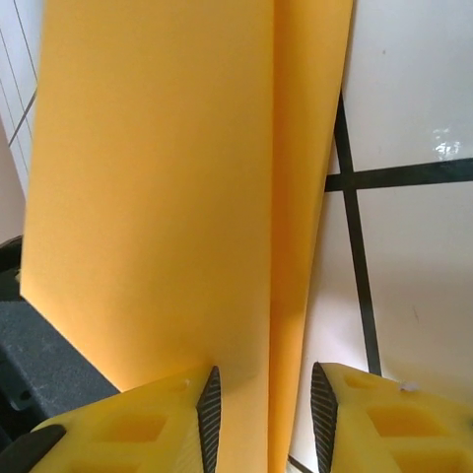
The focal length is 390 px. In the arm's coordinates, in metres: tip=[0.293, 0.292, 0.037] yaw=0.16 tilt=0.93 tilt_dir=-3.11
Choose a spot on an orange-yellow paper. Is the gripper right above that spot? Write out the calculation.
Orange-yellow paper: pixel (167, 152)
Where the gripper would land: (270, 382)
Gap right in the image ≈ -0.018 m
Gap up in the image ≈ 0.054 m
Image right, in the arm's axes = (cos(yaw), sin(yaw)) = (cos(0.16), sin(0.16)) = (0.987, 0.159)
Image up, in the arm's axes = (-sin(yaw), cos(yaw)) = (-0.159, 0.987)
Move = gap right × image right + gap up × image up = -0.018 × (0.987, 0.159) + 0.054 × (-0.159, 0.987) = (-0.026, 0.050) m
New position = tip + move = (0.293, 0.292) + (-0.026, 0.050) = (0.267, 0.342) m
Distance to move = √((-0.026)² + 0.050²) = 0.056 m
Lined up (within 0.02 m)? 0.056 ≥ 0.02, so no
